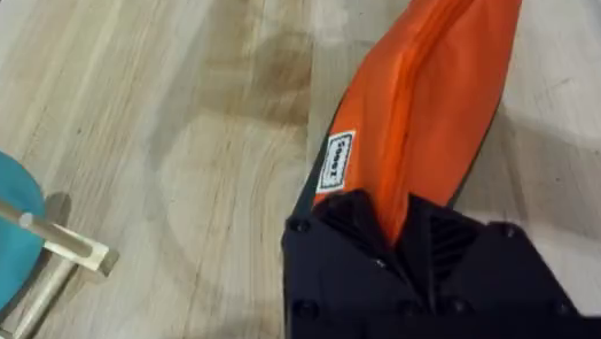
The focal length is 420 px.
| larger camera distance point (110,100) or point (170,4) | Point (170,4). |
| point (325,75) vs point (138,203) nearer | Point (138,203). |
| point (545,212) to point (138,203) dist | 260 mm. |
